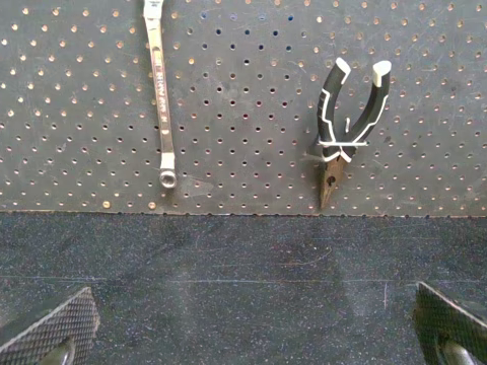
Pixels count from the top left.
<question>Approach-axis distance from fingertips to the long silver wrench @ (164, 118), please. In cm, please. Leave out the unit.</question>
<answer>24</answer>
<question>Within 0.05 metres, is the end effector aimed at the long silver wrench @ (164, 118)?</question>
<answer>No.</answer>
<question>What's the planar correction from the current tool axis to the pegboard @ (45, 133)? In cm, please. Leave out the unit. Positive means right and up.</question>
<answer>[-22, -3]</answer>
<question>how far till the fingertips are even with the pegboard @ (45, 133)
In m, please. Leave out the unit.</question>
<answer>0.24</answer>
